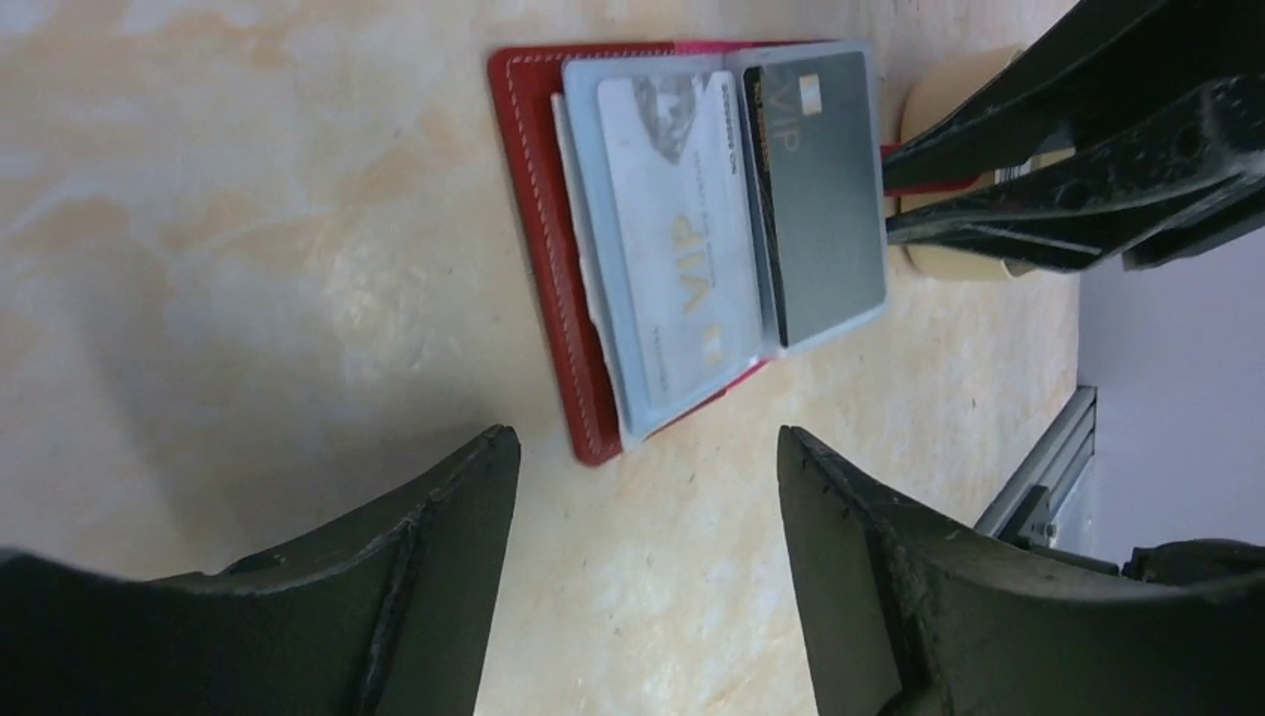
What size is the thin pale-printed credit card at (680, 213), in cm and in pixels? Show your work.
Actual span ≈ 8.6 cm
Edge pixels: (664, 75), (701, 386)
Span in the image = sqrt((701 - 664)^2 + (386 - 75)^2) = 313 px
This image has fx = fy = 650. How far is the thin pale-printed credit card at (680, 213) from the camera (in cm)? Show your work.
Depth = focal length * actual span / span in the image = 650 * 8.6 / 313 = 17.9 cm
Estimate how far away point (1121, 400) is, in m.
0.654
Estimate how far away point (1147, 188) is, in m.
0.163
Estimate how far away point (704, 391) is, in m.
0.192
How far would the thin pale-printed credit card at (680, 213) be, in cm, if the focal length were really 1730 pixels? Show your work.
Depth = focal length * actual span / span in the image = 1730 * 8.6 / 313 = 47.5 cm
